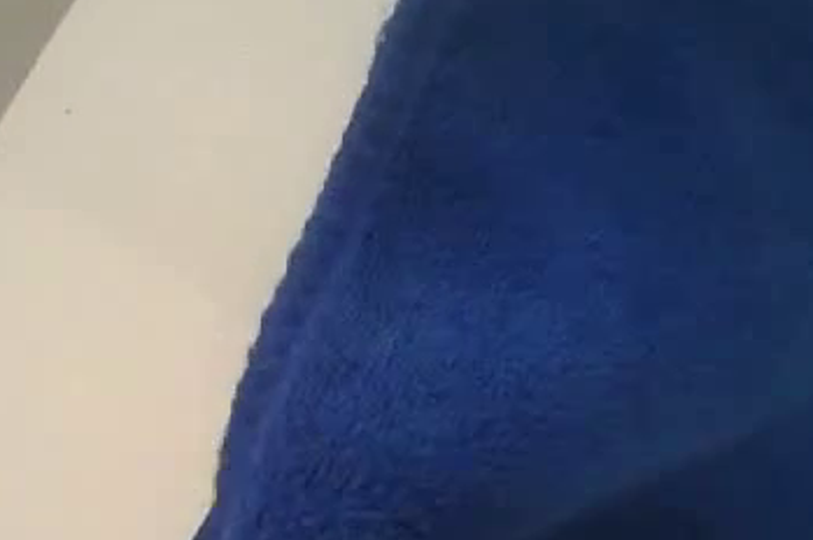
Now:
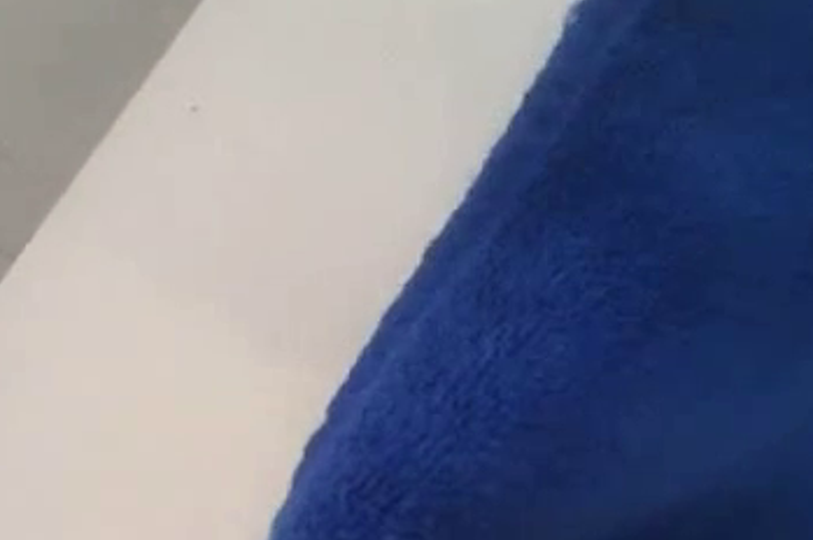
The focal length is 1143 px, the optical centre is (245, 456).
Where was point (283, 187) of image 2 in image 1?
[163, 183]
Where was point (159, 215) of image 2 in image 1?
[53, 214]
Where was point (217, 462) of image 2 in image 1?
[116, 438]
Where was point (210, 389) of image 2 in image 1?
[107, 373]
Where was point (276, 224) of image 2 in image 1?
[159, 218]
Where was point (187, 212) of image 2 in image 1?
[78, 211]
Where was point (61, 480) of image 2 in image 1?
out of view
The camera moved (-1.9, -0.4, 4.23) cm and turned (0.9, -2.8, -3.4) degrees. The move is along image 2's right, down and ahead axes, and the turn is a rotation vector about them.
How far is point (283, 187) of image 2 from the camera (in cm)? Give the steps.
Same point in image 1: (163, 183)
Lens distortion: small
Without the rotation = (163, 183) rotated by (-0.9, 2.8, 3.4) degrees = (235, 200)
Parallax in x = 235 - 283 = -48 px
Pixels from centre = 235 - 245 = -10 px
Depth = (focal length × move right - pixels from centre × move ahead) / parallax = (1143 × (-1.9) - (-10) × 4.23) / (-48) = (-2171.7 - (-42.3)) / (-48) = -2129.4 / (-48) = 44.4 cm
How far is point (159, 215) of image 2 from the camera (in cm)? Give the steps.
Same point in image 1: (53, 214)
Lens distortion: small
Without the rotation = (53, 214) rotated by (-0.9, 2.8, 3.4) degrees = (124, 225)
Parallax in x = 124 - 159 = -35 px
Pixels from centre = 124 - 245 = -121 px
Depth = (focal length × move right - pixels from centre × move ahead) / parallax = (1143 × (-1.9) - (-121) × 4.23) / (-35) = (-2171.7 - (-511.83)) / (-35) = -1659.87 / (-35) = 47.4 cm
